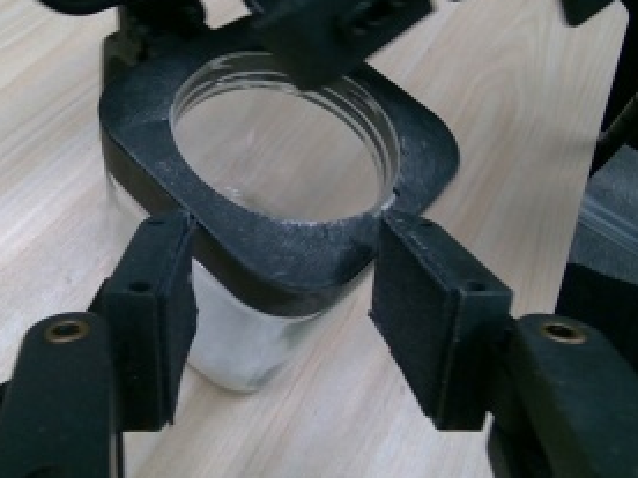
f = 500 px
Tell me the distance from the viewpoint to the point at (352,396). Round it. Relative to the camera, the point at (352,396) sits at a depth of 18 centimeters.
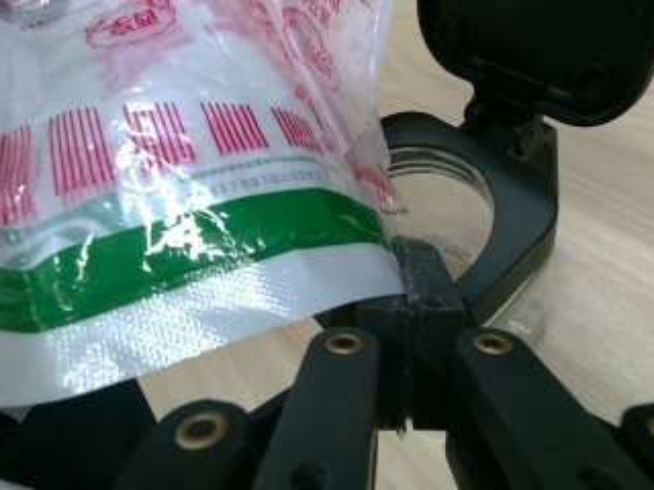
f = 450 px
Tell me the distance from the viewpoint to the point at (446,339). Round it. Relative to the camera, the point at (446,339) sits at a depth of 8 centimeters.
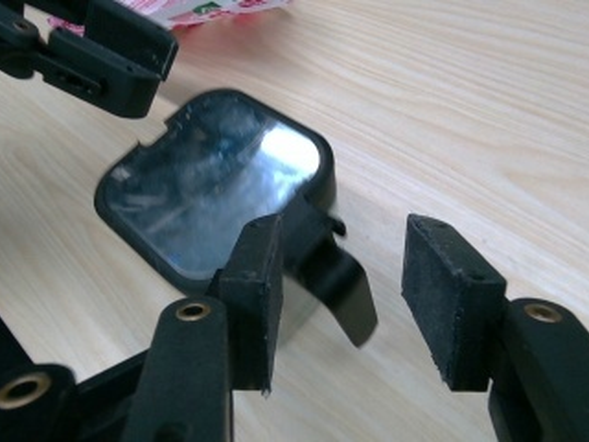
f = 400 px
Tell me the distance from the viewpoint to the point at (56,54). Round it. Relative to the camera, the point at (56,54) sits at a depth of 15 centimeters.
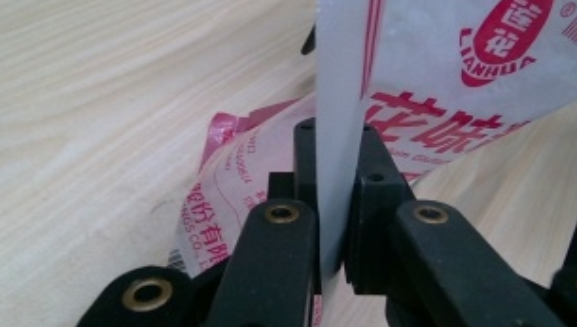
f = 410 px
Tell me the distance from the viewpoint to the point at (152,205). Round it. Relative to the camera, the point at (152,205) sits at a depth of 20 centimeters.
